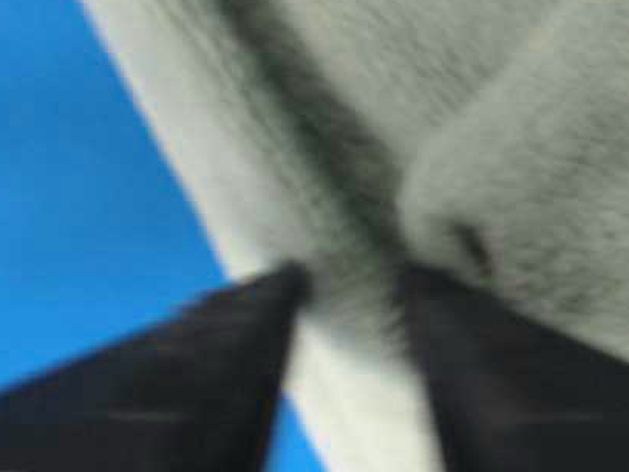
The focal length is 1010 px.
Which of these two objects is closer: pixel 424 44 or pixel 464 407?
pixel 464 407

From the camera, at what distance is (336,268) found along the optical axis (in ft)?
0.48

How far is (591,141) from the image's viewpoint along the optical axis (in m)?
0.14

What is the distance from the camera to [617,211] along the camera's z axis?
0.14m

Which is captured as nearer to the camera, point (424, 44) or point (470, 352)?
point (470, 352)

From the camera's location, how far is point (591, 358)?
0.09m

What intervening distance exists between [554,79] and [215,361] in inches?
2.76

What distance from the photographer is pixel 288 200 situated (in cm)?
14.5

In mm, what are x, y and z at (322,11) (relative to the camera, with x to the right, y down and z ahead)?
(1, -32, 143)

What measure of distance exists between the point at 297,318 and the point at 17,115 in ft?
0.27

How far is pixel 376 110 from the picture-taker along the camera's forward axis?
0.15 meters

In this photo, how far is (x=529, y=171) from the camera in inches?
5.60

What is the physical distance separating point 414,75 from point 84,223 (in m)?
0.07

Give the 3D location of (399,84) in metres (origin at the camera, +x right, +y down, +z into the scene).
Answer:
(0.012, -0.022, 0.144)

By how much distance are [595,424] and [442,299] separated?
1.98 inches

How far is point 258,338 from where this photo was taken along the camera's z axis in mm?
111

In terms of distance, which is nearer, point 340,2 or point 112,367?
point 112,367

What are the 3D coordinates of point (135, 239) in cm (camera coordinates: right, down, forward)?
(-3.2, 0.1, 18.0)

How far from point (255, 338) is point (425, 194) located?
0.152ft

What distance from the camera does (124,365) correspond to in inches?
3.56
